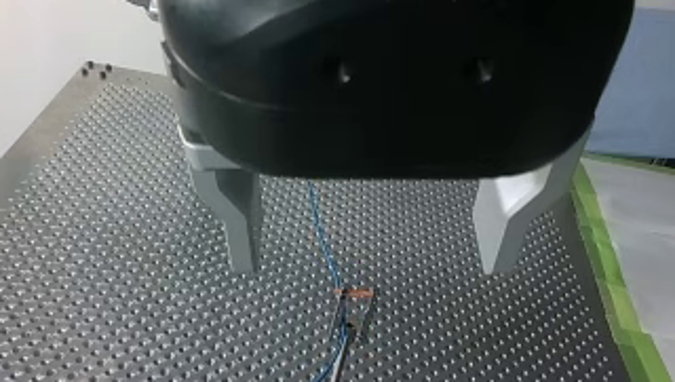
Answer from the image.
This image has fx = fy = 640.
(1) How much is the distance from the orange clip at column 355, row 294 to the spot at pixel column 76, row 144?
Options: 143.2 centimetres | 45.7 centimetres | 66.9 centimetres | 97.8 centimetres
Solution: 45.7 centimetres
(2) Distance of the spot at pixel column 93, row 359 from the lens?
Options: 60.4 centimetres | 29.8 centimetres
Solution: 60.4 centimetres
(3) How much distance separates the camera from the spot at pixel column 357, row 315?
Options: 28.2 centimetres | 113.2 centimetres | 71.2 centimetres | 44.8 centimetres
Solution: 71.2 centimetres
(4) What's the camera depth reading for the orange clip at column 355, row 294?
Options: 151.3 centimetres | 72.1 centimetres | 317.6 centimetres | 34.3 centimetres
Solution: 72.1 centimetres
(5) Could you estimate how far the spot at pixel column 129, row 323 is from the camera?
Options: 31.6 centimetres | 92.7 centimetres | 45.3 centimetres | 64.8 centimetres
Solution: 64.8 centimetres
(6) Which is closer to where the photo was taken from, the spot at pixel column 148, row 313 or the spot at pixel column 76, row 144?
Options: the spot at pixel column 148, row 313 | the spot at pixel column 76, row 144
Solution: the spot at pixel column 148, row 313
